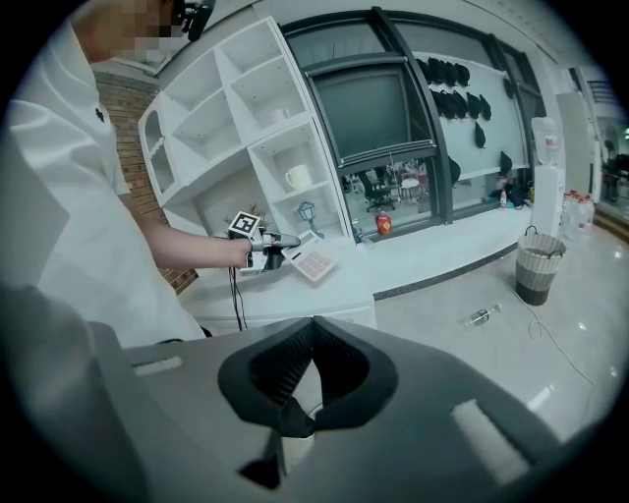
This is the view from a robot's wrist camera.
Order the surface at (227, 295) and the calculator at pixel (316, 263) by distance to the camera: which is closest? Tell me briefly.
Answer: The calculator at pixel (316, 263) sits closer.
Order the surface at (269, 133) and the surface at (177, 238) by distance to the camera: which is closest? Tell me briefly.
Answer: The surface at (177, 238) sits closer.
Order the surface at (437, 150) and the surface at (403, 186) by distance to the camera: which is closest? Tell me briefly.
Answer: The surface at (437, 150) sits closer.
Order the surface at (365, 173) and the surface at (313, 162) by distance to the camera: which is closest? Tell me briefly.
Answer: The surface at (313, 162) sits closer.
